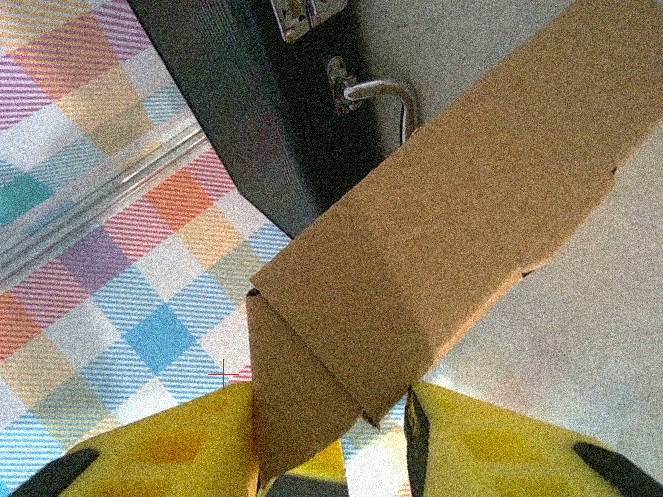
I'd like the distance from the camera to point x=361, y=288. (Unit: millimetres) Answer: 92
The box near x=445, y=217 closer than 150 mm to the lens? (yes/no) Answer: Yes.
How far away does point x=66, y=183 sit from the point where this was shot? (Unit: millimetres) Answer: 610
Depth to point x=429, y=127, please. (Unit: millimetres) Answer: 105
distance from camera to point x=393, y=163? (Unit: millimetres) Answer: 102
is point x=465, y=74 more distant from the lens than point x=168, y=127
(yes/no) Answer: No.
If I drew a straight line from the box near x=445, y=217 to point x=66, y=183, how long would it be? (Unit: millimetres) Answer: 670
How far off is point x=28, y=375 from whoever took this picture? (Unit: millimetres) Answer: 650
